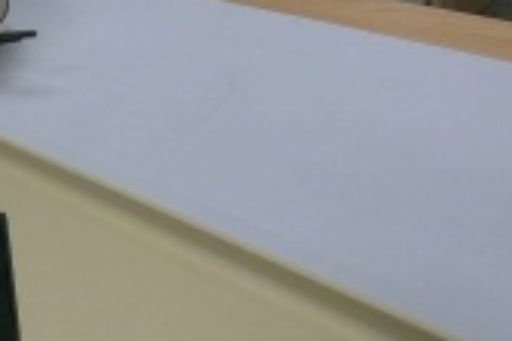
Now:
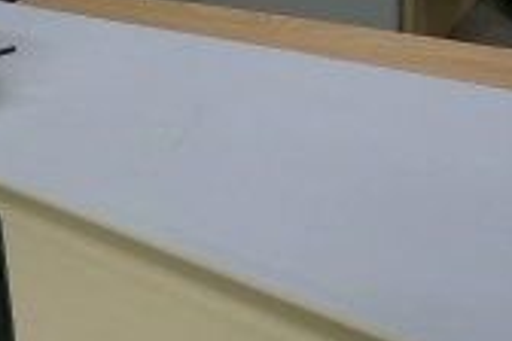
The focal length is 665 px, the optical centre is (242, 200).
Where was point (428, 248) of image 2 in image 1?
[476, 237]
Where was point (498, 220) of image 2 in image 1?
out of view
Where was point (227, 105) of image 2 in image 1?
[262, 76]
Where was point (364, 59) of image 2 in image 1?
[405, 35]
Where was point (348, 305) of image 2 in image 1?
[392, 294]
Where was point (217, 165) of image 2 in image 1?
[252, 140]
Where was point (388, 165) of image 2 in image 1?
[433, 148]
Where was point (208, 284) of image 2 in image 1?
[244, 265]
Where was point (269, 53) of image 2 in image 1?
[306, 24]
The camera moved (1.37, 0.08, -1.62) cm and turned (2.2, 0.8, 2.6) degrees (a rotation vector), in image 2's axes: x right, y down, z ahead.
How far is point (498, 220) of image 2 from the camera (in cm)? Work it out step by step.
Same point in image 1: out of view, so can't triangulate
Estimated depth ≈ 31.5 cm
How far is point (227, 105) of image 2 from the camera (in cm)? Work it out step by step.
Same point in image 1: (262, 76)
Lens distortion: small
With the camera's turn undone = (262, 76) rotated by (-2.2, -0.8, -2.6) degrees = (248, 102)
Shift in x = 248 - 227 = 21 px
Pixels from centre = 248 - 242 = 6 px
Depth = (focal length · move right - pixels from centre · move ahead) / shift = (665 · 1.37 - 6 · (-1.62)) / 21 = (911.05 - (-9.72)) / 21 = 920.77 / 21 = 43.8 cm
